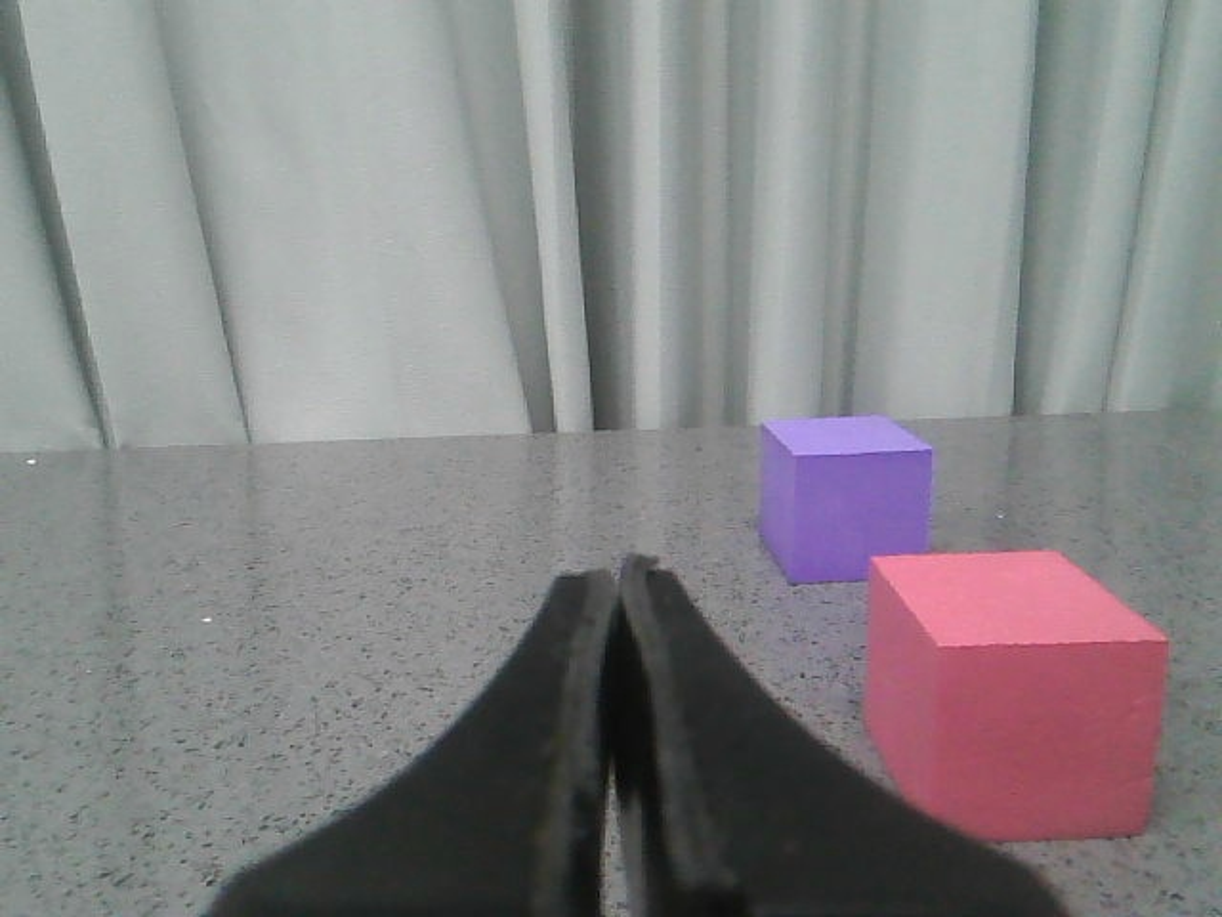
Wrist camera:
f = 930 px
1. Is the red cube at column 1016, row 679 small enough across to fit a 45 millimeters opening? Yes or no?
No
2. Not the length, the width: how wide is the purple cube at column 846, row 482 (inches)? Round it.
Approximately 3 inches
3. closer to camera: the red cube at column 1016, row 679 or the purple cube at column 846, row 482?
The red cube
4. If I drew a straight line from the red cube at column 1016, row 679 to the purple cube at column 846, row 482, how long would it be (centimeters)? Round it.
Approximately 17 centimeters
